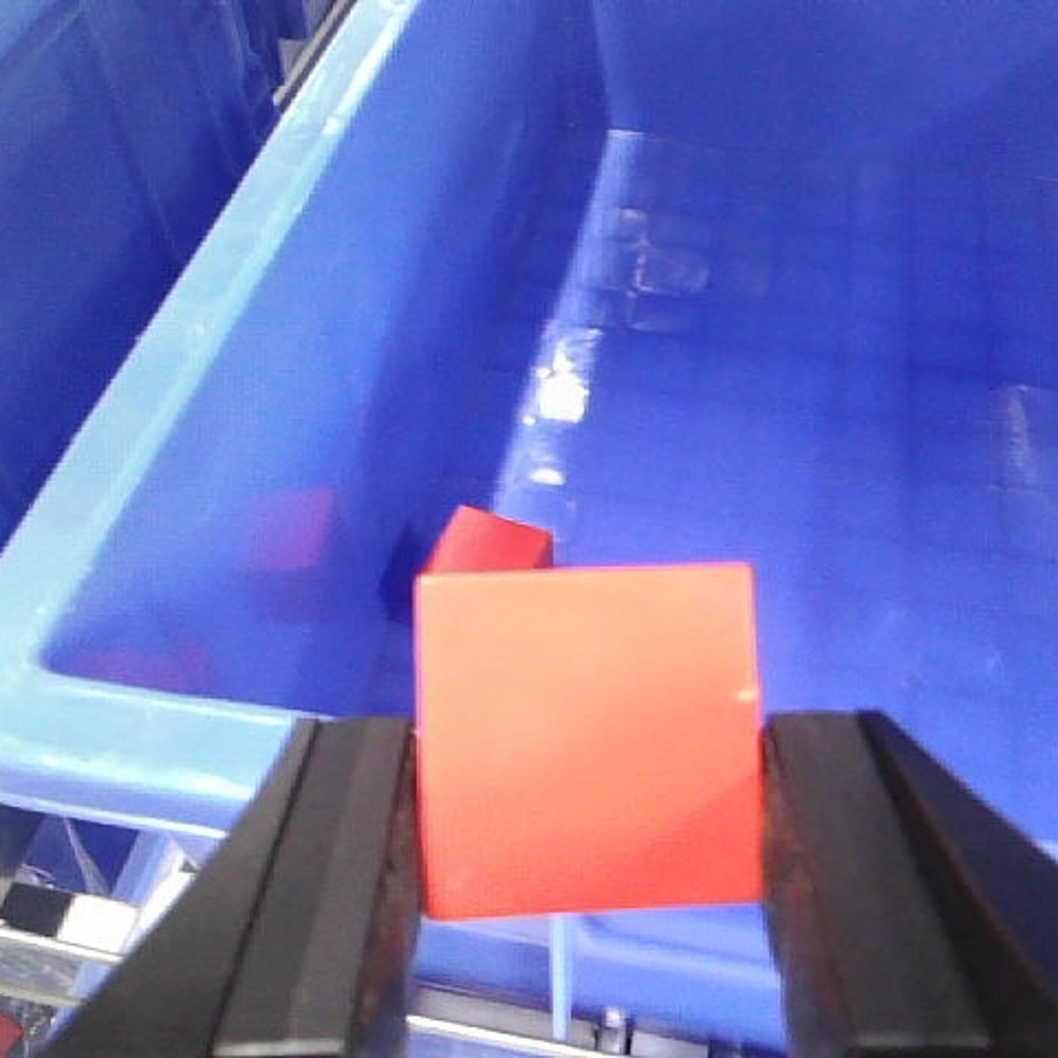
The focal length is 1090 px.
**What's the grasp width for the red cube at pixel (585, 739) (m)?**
0.033 m

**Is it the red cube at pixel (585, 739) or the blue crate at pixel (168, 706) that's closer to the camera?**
the red cube

